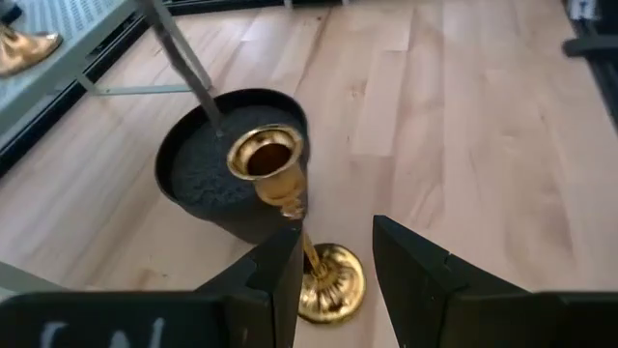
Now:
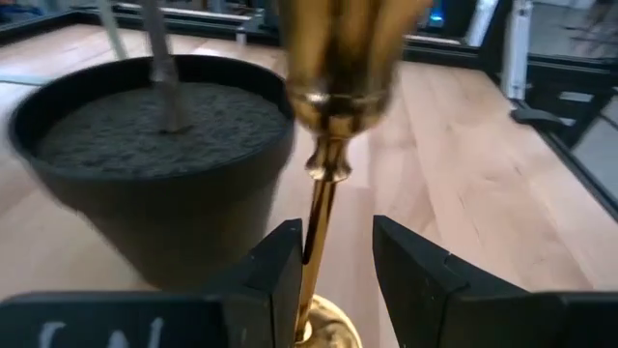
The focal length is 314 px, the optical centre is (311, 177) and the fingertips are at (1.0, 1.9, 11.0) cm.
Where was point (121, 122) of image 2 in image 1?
[206, 152]
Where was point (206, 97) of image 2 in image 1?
[252, 119]
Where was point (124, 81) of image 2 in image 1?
[202, 117]
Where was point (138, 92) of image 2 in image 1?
[211, 122]
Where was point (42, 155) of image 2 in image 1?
[173, 186]
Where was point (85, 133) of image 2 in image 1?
[189, 164]
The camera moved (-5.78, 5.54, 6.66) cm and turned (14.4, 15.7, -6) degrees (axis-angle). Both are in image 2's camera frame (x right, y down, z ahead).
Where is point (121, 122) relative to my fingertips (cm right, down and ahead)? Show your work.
In image 1: (206, 152)
Lens distortion: small
Corrected for the turn = (206, 152) rotated by (-14.4, -15.7, 6) degrees = (96, 216)
Disparity in y = 216 − 122 = 94 px
Pixels from centre = 216 − 177 = 39 px
Depth = (focal length × move down − pixels from centre × move ahead) ÷ disparity = (314 × 5.54 − 39 × 6.66) ÷ 94 = (1739.56 − 259.74) ÷ 94 = 1479.82 ÷ 94 = 15.7 cm
Right of the camera = (x − centre x) × depth ÷ focal length = (121 − 311) × 15.7 ÷ 314 = -9.5 cm
Down from the camera = (y − centre y) × depth ÷ focal length = (122 − 177) × 15.7 ÷ 314 = -2.8 cm
Offset = (right, down, depth) − fingertips = (-9.5, -2.8, 15.7) − (1.0, 1.9, 11.0) = (-10.5, -4.7, 4.7) cm
Is that point where the fingertips would close? no
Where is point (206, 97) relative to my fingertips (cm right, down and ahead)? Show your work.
In image 1: (252, 119)
Lens distortion: small
Corrected for the turn = (252, 119) rotated by (-14.4, -15.7, 6) degrees = (160, 186)
Disparity in y = 186 − 97 = 89 px
Pixels from centre = 186 − 177 = 9 px
Depth = (focal length × move down − pixels from centre × move ahead) ÷ disparity = (314 × 5.54 − 9 × 6.66) ÷ 89 = (1739.56 − 59.94) ÷ 89 = 1679.62 ÷ 89 = 18.9 cm
Right of the camera = (x − centre x) × depth ÷ focal length = (206 − 311) × 18.9 ÷ 314 = -6.3 cm
Down from the camera = (y − centre y) × depth ÷ focal length = (97 − 177) × 18.9 ÷ 314 = -4.8 cm
Offset = (right, down, depth) − fingertips = (-6.3, -4.8, 18.9) − (1.0, 1.9, 11.0) = (-7.3, -6.7, 7.9) cm
Is that point where the fingertips would close? no
